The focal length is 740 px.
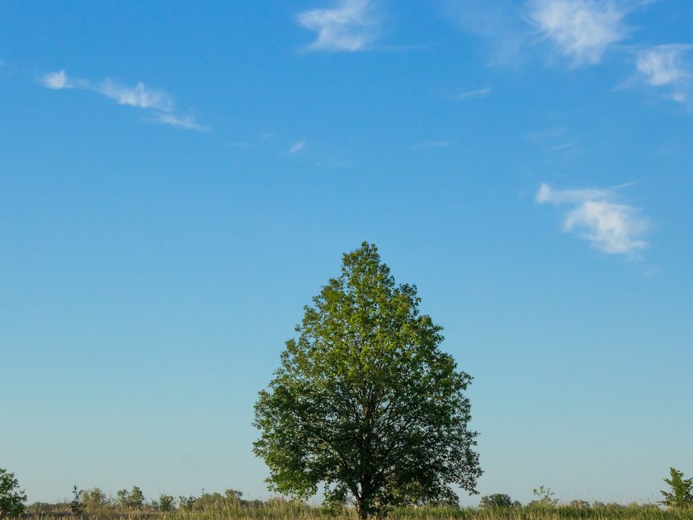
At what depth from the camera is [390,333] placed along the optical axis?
29277 millimetres

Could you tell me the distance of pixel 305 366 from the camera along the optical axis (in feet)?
97.7

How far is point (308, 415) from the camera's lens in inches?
1122

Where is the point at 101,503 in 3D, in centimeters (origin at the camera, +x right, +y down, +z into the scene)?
(-1271, 1264, 3839)

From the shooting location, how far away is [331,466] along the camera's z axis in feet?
92.2

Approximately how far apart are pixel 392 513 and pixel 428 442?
7.12 meters

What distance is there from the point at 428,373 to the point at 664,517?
16174 mm

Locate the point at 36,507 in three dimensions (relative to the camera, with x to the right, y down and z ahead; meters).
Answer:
(-14.50, 11.62, 34.73)

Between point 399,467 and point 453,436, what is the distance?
268cm

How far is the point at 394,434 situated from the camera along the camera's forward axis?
94.9 ft

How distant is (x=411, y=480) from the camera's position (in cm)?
2837

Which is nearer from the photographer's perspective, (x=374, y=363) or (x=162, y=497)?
(x=374, y=363)

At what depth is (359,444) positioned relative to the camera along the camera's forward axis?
2857cm

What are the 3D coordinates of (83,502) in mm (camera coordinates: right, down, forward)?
(-12606, 11670, 35575)

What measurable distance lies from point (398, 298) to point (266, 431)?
739cm

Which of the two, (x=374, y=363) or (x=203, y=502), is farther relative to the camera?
(x=203, y=502)

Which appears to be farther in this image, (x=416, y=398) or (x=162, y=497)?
(x=162, y=497)

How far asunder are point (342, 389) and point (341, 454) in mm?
2481

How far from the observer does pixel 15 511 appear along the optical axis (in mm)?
24370

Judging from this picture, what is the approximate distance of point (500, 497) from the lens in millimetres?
42443

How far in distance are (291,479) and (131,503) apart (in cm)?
1614
